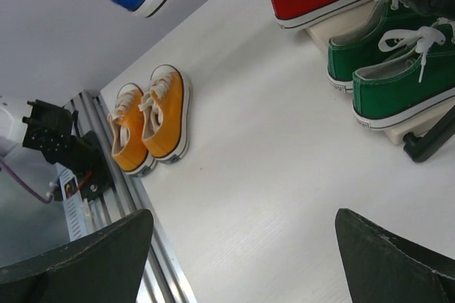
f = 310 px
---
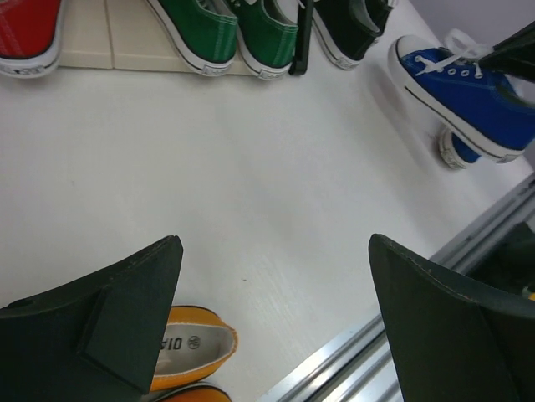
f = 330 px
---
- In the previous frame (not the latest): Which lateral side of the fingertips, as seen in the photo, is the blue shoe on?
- Left.
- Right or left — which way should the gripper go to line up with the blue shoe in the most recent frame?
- Right.
